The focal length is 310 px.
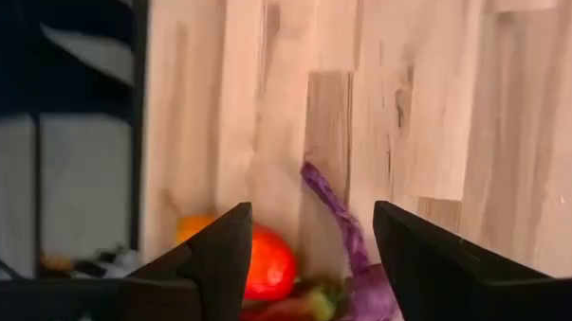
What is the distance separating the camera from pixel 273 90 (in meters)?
0.28

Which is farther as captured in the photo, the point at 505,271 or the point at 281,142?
the point at 281,142

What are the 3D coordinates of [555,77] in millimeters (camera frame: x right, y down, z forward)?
(187, -58, 209)

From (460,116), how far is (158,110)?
0.921ft

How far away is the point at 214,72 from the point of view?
29.5 cm

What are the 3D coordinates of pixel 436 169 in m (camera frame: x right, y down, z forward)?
(0.118, 0.007, 0.238)

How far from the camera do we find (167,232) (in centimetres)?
32.9

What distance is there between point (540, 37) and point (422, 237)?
223 millimetres

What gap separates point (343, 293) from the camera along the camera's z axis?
26.5cm

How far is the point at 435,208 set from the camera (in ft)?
0.79

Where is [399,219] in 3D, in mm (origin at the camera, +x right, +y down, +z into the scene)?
(33, 17, 88)

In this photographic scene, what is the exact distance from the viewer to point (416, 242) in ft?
0.25

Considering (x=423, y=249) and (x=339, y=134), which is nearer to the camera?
(x=423, y=249)

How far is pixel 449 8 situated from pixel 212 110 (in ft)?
0.71

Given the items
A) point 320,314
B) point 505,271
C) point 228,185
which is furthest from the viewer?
point 228,185

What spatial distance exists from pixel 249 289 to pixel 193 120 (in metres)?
0.17

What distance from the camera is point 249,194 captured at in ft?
0.96

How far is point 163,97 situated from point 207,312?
29.5cm

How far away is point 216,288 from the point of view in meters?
0.07

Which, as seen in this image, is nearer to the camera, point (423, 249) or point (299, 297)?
point (423, 249)

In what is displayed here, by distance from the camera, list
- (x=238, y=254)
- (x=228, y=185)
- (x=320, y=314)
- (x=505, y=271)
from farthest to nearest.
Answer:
1. (x=228, y=185)
2. (x=320, y=314)
3. (x=238, y=254)
4. (x=505, y=271)

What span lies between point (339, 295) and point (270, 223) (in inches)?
3.41

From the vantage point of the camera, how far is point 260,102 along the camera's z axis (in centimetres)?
28.2
